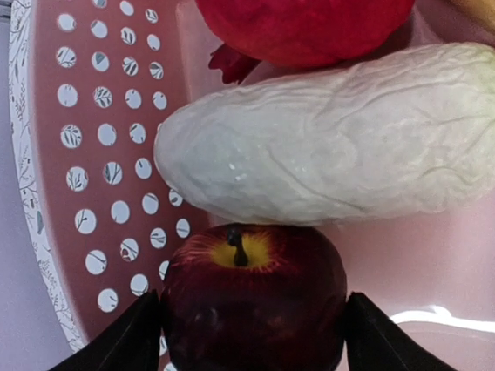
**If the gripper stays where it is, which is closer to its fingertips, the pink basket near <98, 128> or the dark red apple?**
The dark red apple.

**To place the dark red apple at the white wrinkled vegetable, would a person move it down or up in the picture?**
Up.

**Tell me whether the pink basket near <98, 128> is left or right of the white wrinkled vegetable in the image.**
Left.

